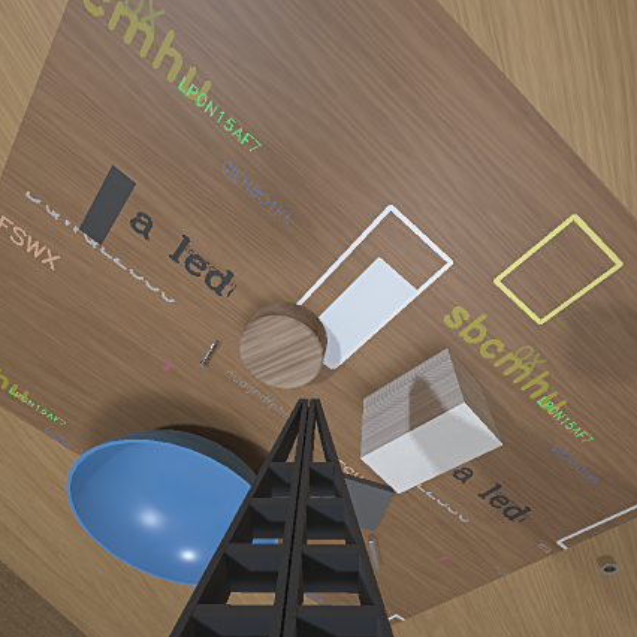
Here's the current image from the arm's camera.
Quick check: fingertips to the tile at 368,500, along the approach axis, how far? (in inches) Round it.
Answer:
4 in more.
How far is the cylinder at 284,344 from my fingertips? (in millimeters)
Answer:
99 mm from the fingertips.
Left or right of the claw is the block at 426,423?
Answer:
Pretty sure it's right.
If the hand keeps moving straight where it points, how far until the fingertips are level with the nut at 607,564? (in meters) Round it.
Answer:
Roughly 0.09 m.
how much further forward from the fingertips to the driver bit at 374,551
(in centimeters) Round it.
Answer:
Around 11 cm forward.
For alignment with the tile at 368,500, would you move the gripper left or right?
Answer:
It's right for the tile at 368,500.
